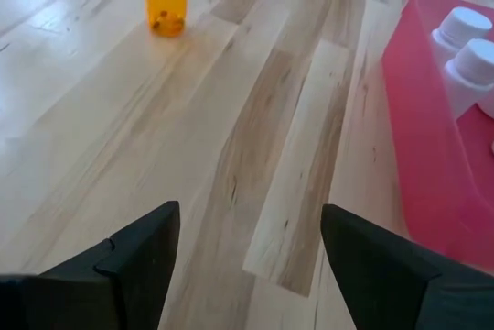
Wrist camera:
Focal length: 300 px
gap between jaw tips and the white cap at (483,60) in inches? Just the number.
9.6

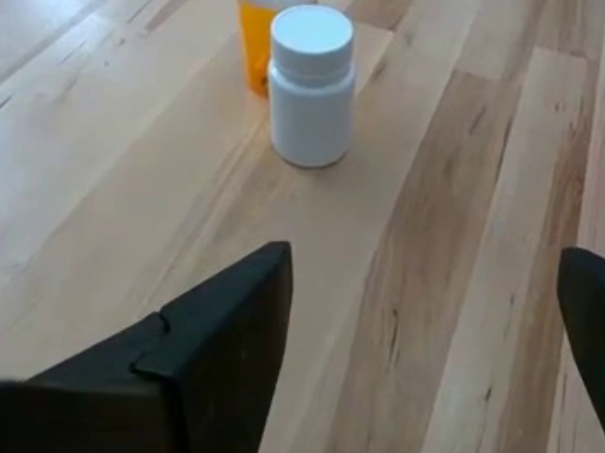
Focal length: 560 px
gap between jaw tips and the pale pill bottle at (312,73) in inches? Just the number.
5.9

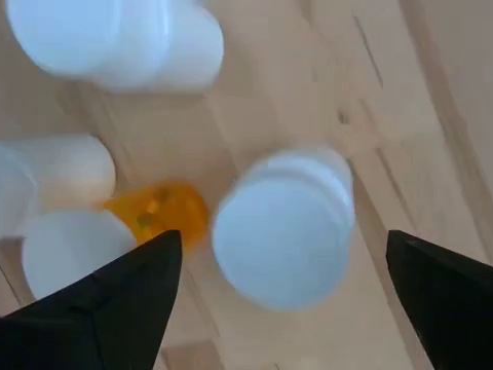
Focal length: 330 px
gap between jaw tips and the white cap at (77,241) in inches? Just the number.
2.7

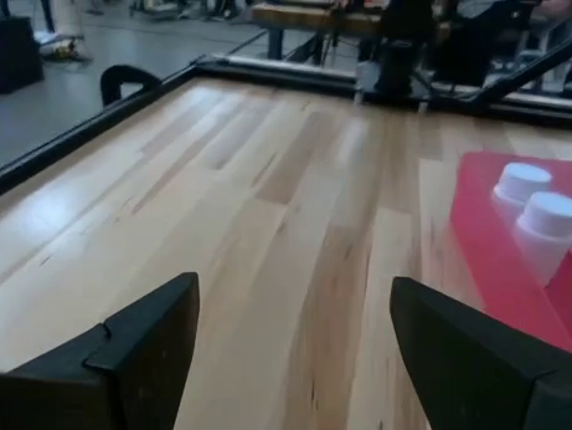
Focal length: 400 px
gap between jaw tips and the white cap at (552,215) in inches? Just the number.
10.8

